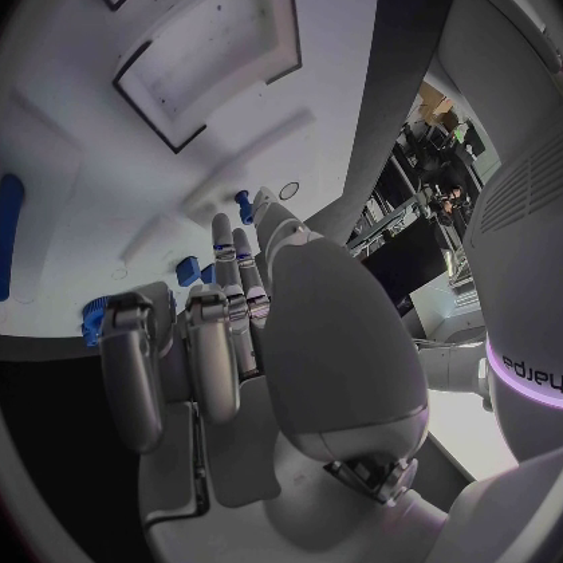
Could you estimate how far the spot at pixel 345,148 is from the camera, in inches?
About 6.3 in.

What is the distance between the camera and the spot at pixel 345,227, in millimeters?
About 448 mm.

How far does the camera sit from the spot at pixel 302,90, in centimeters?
About 8.5 cm.

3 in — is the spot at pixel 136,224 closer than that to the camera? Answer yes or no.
No.

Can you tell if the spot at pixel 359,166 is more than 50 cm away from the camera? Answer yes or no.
No.

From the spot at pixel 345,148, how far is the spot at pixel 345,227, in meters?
About 0.307 m.

